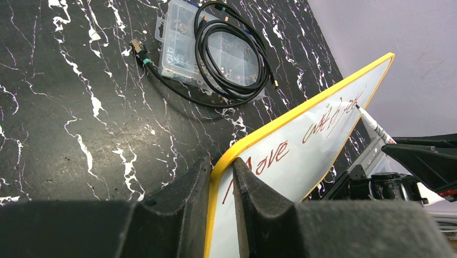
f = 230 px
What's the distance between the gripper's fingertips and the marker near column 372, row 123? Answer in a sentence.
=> The separation between the fingertips and the marker near column 372, row 123 measures 274 mm.
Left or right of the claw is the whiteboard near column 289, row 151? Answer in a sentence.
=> Aligning the TCP with the whiteboard near column 289, row 151 requires a shift to the right.
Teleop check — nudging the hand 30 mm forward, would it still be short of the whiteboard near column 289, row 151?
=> Yes
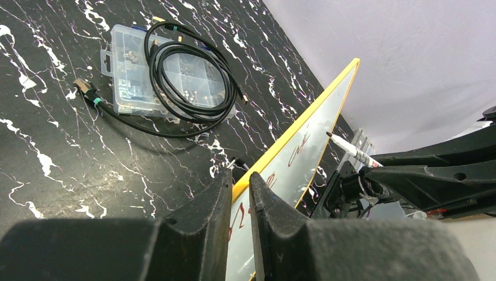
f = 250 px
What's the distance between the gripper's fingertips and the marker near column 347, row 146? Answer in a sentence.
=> The separation between the fingertips and the marker near column 347, row 146 measures 156 mm.
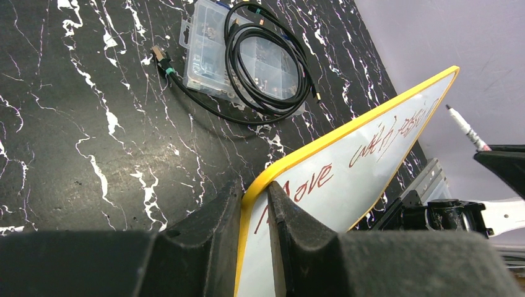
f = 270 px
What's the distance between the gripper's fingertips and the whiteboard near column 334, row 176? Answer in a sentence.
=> The separation between the fingertips and the whiteboard near column 334, row 176 measures 96 mm.
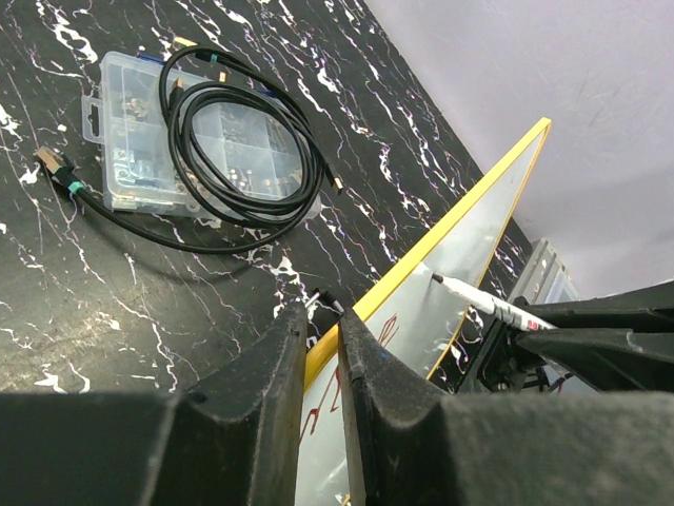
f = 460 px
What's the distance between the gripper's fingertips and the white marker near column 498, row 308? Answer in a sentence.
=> The separation between the fingertips and the white marker near column 498, row 308 measures 140 mm.
